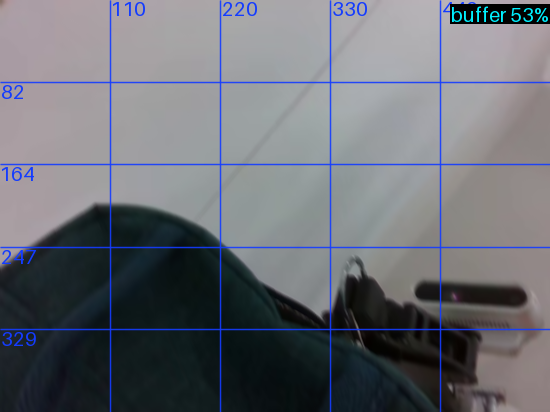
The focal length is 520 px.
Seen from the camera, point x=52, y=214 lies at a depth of 50.7cm.
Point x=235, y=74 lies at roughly 56.5cm from the camera.
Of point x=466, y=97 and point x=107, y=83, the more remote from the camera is point x=466, y=97.
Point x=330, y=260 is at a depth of 113.9cm.
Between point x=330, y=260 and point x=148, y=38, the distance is 76.6cm.
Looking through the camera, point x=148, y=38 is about 46.0cm away.
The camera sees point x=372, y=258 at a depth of 135.7cm.
